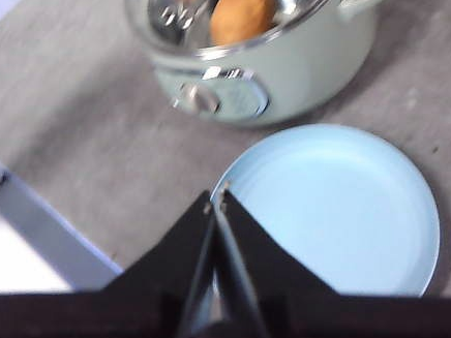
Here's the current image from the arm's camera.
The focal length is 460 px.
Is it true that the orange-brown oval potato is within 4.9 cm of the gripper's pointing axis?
Yep.
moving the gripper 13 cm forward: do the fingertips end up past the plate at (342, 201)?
Nope.
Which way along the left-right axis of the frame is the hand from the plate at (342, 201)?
Left.
